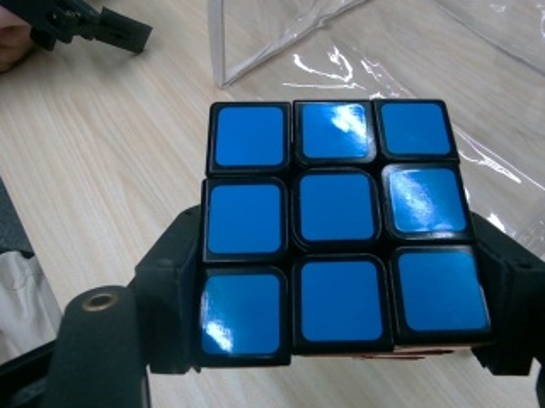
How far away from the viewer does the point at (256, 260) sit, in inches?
about 3.0in

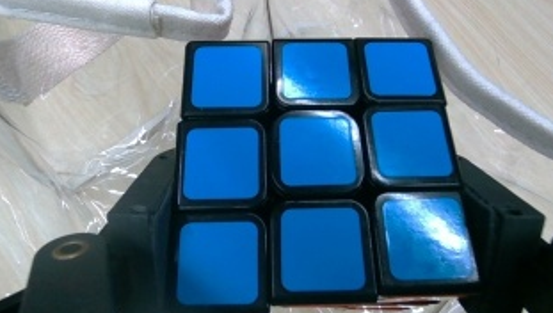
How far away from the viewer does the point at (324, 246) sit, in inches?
about 2.9in

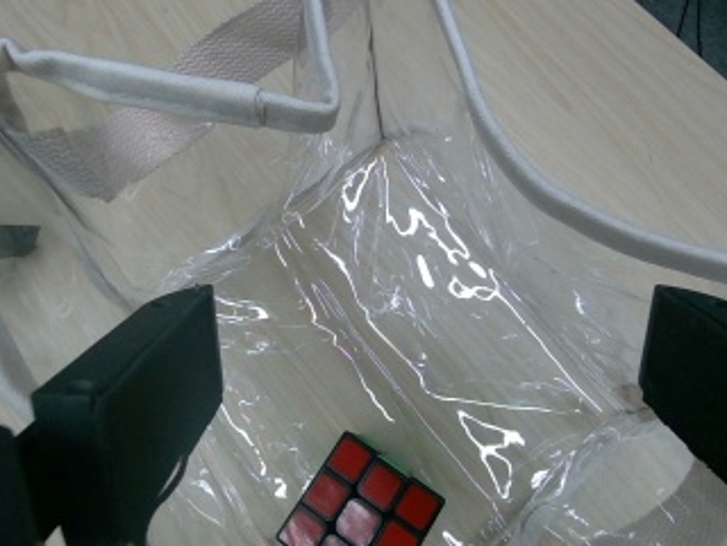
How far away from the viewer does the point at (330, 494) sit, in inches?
about 8.8in

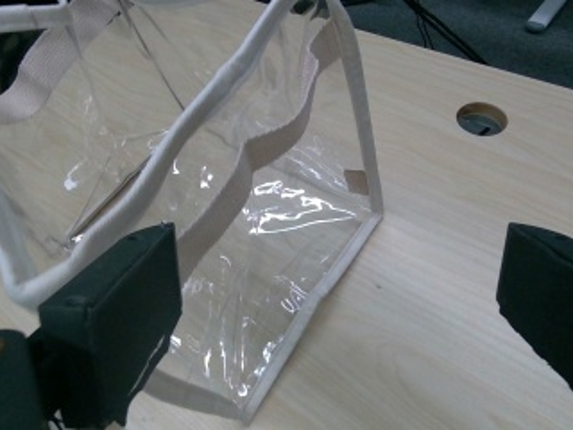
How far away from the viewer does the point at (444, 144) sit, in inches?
about 14.8in

